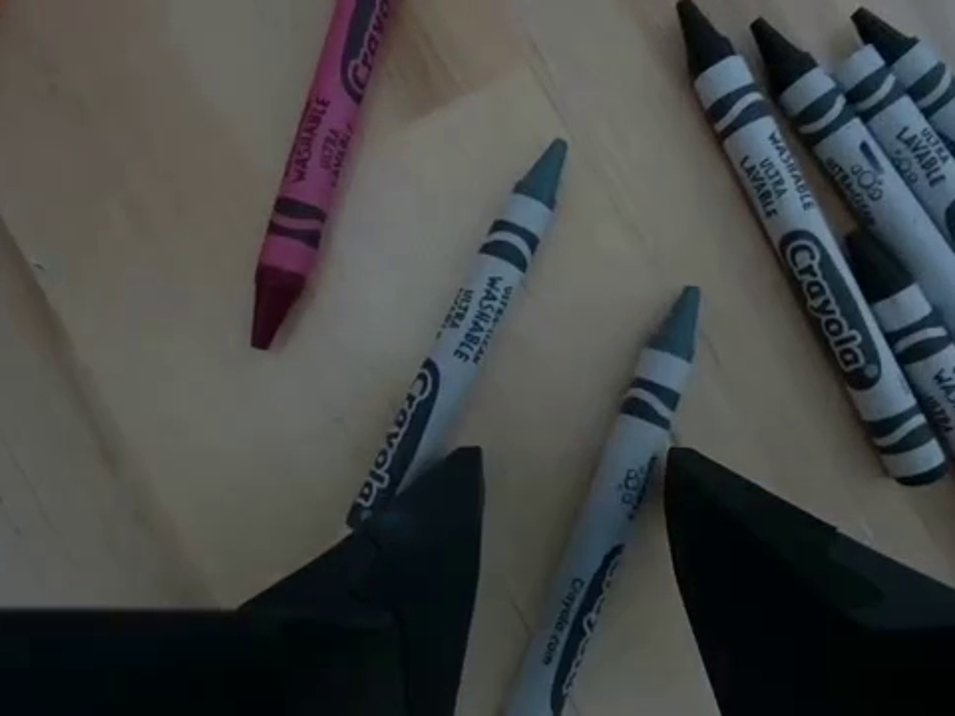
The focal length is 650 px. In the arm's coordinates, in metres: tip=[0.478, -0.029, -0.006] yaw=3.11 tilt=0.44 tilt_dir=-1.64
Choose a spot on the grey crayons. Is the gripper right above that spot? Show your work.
Grey crayons: pixel (466, 327)
Where the gripper would land: (574, 470)
Offset right in the image ≈ -0.019 m
Offset up in the image ≈ 0.023 m
Image right, in the arm's axes = (cos(yaw), sin(yaw)) = (cos(3.11), sin(3.11)) = (-1.000, 0.032)
Image up, in the arm's axes = (-sin(yaw), cos(yaw)) = (-0.032, -1.000)
Move = offset right · image right + offset up · image up = -0.019 · (-1.000, 0.032) + 0.023 · (-0.032, -1.000) = (0.018, -0.024) m
Target = tip + move = (0.478, -0.029) + (0.018, -0.024) = (0.496, -0.053) m
Length of the move = √(0.018² + (-0.024)²) = 0.030 m
Lined up (within 0.02 m)? 0.030 ≥ 0.02, so no
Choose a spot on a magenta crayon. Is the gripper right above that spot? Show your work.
Magenta crayon: pixel (319, 162)
Where the gripper would land: (574, 470)
Offset right in the image ≈ -0.043 m
Offset up in the image ≈ 0.050 m
Image right, in the arm's axes = (cos(yaw), sin(yaw)) = (cos(3.11), sin(3.11)) = (-1.000, 0.032)
Image up, in the arm's axes = (-sin(yaw), cos(yaw)) = (-0.032, -1.000)
Move = offset right · image right + offset up · image up = -0.043 · (-1.000, 0.032) + 0.050 · (-0.032, -1.000) = (0.041, -0.051) m
Target = tip + move = (0.478, -0.029) + (0.041, -0.051) = (0.519, -0.080) m
Length of the move = √(0.041² + (-0.051)²) = 0.065 m
Lined up (within 0.02 m)? 0.065 ≥ 0.02, so no
